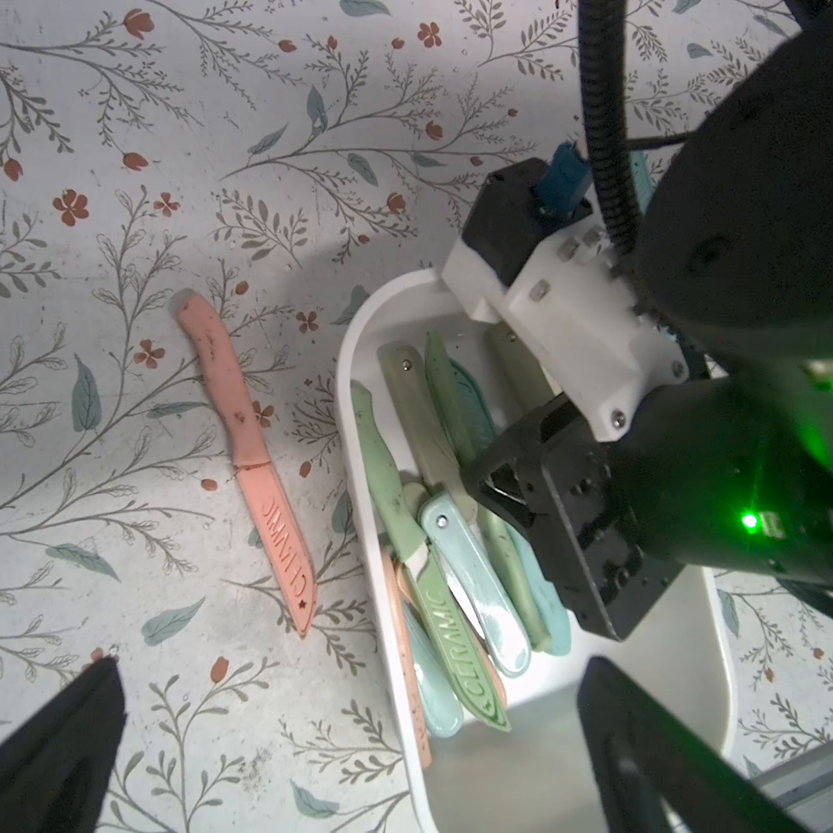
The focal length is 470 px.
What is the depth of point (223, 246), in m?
0.251
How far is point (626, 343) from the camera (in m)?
0.156
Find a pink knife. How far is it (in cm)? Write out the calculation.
Location: (253, 469)
Endpoints: (188, 290), (313, 617)
Span in pixels = sqrt((313 - 188)^2 + (617 - 290)^2) = 350 px
Physical span: about 16.7 cm
Distance = focal length * physical span / span in pixels = 470 * 16.7 / 350 = 22.4 cm
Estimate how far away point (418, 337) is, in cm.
26.0
